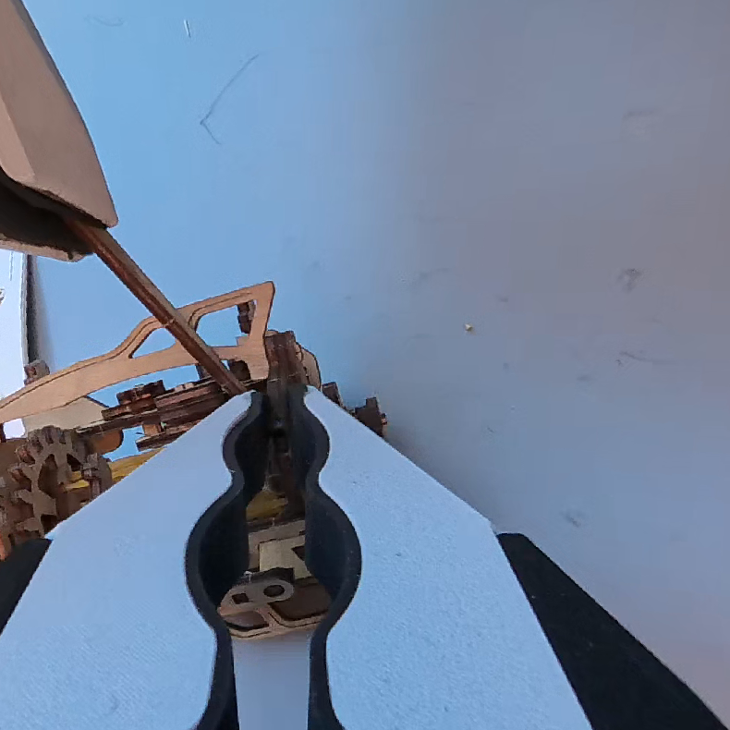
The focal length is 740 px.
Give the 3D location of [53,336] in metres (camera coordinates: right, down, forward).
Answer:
(-0.115, -0.009, 0.262)

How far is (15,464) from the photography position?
0.516 ft

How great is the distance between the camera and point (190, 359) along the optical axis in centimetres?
16.0

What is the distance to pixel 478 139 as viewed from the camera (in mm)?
230

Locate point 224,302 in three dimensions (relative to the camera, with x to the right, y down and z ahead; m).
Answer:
(-0.031, -0.012, 0.160)

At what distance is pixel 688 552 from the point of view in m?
0.17

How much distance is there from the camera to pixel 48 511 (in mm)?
156

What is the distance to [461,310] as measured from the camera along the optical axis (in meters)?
0.21

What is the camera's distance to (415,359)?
0.697 feet

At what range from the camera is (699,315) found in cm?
19.2

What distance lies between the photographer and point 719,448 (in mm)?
179
